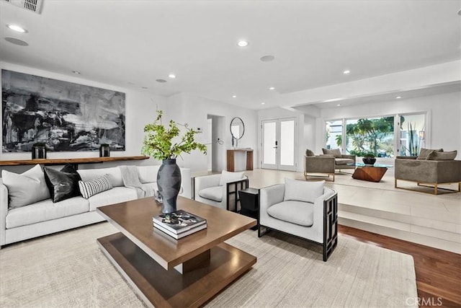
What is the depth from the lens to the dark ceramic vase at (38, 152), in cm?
425.0
